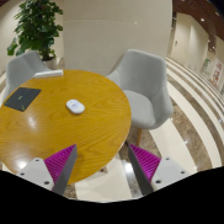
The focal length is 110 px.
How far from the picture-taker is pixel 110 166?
1053mm

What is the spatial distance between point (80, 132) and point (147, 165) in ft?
1.099

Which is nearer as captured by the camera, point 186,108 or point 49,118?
point 49,118

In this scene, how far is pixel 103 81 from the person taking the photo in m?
0.680

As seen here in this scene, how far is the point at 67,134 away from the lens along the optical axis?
37.8cm

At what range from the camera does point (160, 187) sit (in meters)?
0.060

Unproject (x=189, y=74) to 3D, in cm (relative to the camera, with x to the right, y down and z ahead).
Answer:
(412.5, -183.6, 419.7)

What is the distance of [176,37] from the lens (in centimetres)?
473.5

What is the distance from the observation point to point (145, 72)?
1104 mm

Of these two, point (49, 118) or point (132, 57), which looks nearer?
point (49, 118)

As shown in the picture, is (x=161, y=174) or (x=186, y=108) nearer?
(x=161, y=174)

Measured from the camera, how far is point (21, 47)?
85.0cm

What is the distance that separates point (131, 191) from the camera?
2.821ft

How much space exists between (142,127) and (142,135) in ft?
1.851

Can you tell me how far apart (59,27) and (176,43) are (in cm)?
714.3

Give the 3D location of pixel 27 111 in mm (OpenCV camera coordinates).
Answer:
(-424, 4, 422)

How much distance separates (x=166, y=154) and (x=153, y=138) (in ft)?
1.030

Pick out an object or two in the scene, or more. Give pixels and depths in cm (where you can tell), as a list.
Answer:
- leafy green plant (37,24)
- round yellow-orange bench (40,134): 35.3 cm
- flat dark rectangle (22,97): 48.1 cm
- wide pale column (113,17): 82.3 cm
- small white mouse (76,106): 45.9 cm
